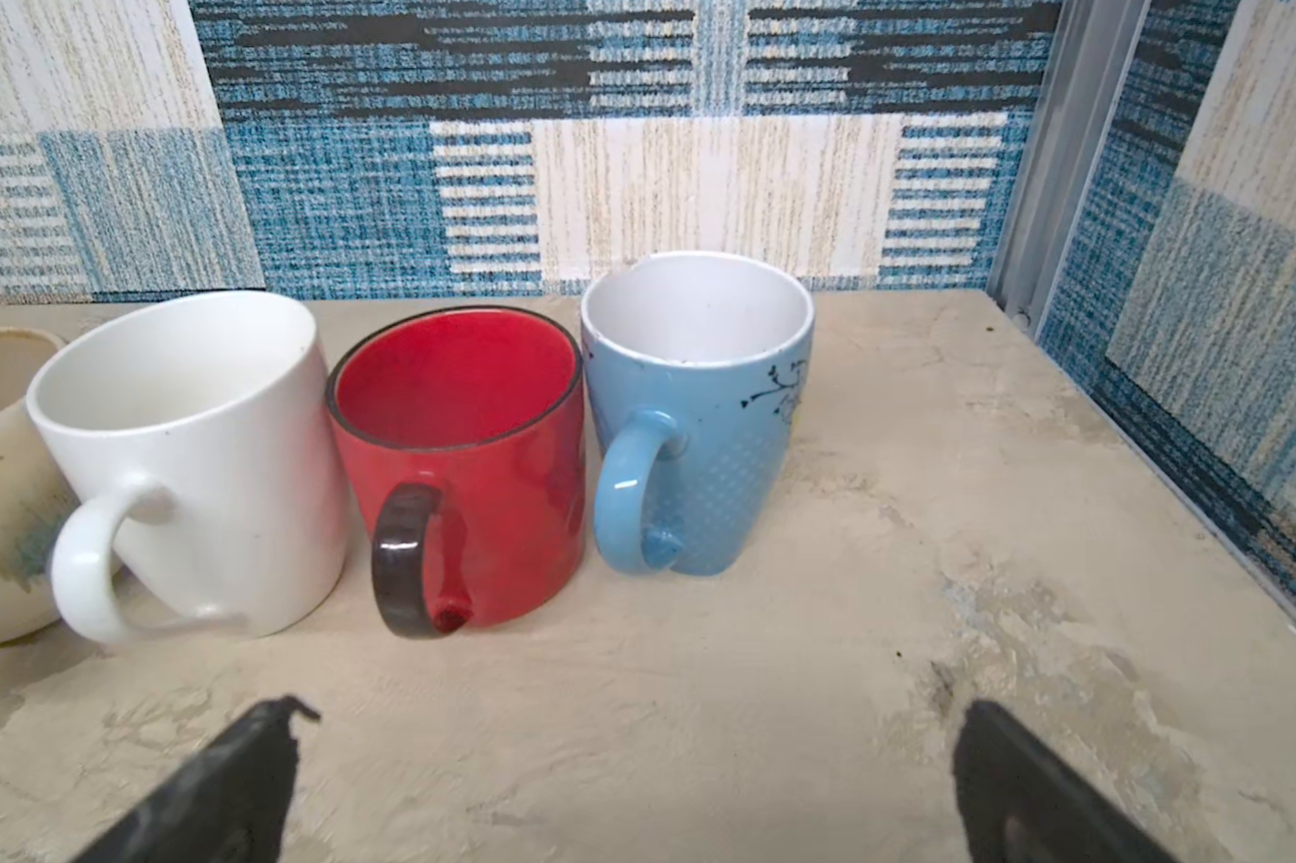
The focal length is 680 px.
> With only the camera's flash lighting them and equally reflective surfaces, which should I tell someone will look brighter, the red mug at [454, 400] or the handle at [634, 536]?
The handle
> Name the side of the red mug at [454, 400] where the blue mug at [693, 320] isn't, right or left.
Left
> Suppose the blue mug at [693, 320] and the red mug at [454, 400] swapped positions. From the camera's view, which side of the blue mug at [693, 320] would the red mug at [454, 400] sit on, right or left?
Right
> Suppose the red mug at [454, 400] were placed in the handle at [634, 536]'s spot. Would it appear smaller in the camera image than it does now?
No
